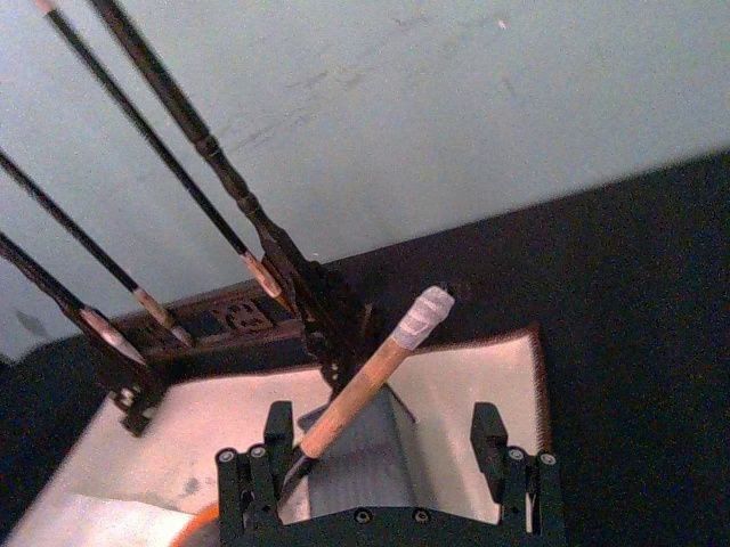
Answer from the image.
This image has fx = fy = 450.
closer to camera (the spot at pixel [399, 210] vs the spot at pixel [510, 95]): the spot at pixel [510, 95]
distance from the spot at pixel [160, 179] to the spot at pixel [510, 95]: 0.378 meters
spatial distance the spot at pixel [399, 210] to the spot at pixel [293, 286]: 0.191 meters
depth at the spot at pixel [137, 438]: 0.451 meters
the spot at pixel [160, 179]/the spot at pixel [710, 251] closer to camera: the spot at pixel [710, 251]
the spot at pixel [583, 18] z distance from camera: 0.311 meters
